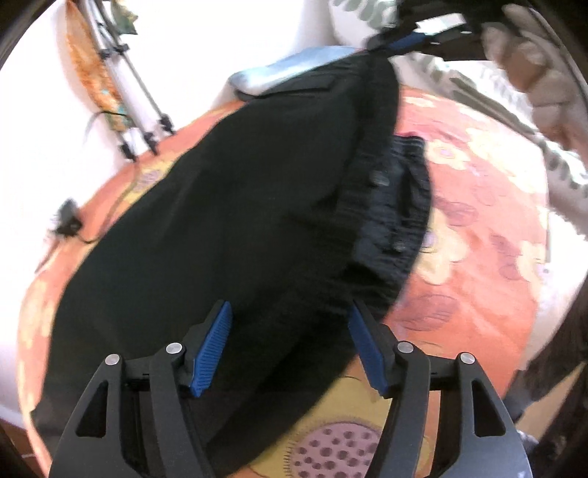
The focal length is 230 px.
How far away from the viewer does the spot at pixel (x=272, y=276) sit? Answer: 123 mm
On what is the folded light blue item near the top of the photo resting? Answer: On the orange floral fabric.
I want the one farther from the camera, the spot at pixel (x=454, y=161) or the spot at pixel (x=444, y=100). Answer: The spot at pixel (x=444, y=100)
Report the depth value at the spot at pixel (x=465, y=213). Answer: 151 mm
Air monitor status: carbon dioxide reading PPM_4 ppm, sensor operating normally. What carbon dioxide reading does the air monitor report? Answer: PPM_4 ppm
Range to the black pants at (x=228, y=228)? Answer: 139 mm
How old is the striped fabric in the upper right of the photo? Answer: The photo cannot show its age.
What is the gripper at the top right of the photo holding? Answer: Part of a black garment.
